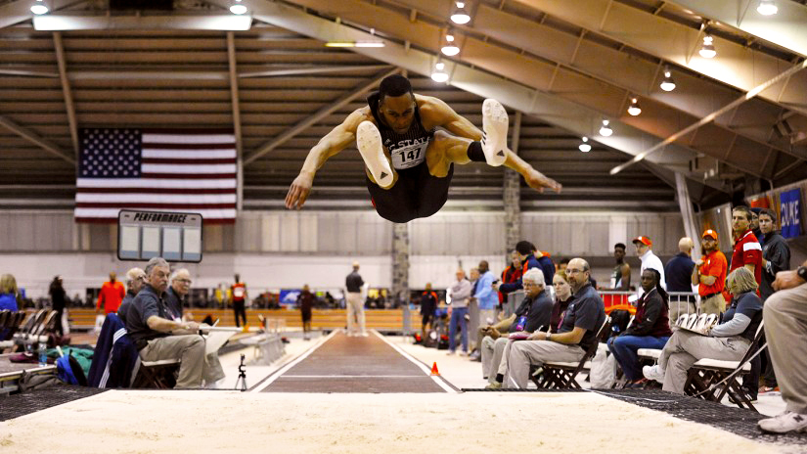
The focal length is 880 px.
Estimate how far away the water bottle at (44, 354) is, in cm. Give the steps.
Opposite edges: (43, 343), (43, 365)
Physical size ~ 25.4 cm
Size in the image = 365 - 343 = 22 px
Distance from the camera = focal length * physical size / size in the image = 880 * 25.4 / 22 = 1016.0 cm
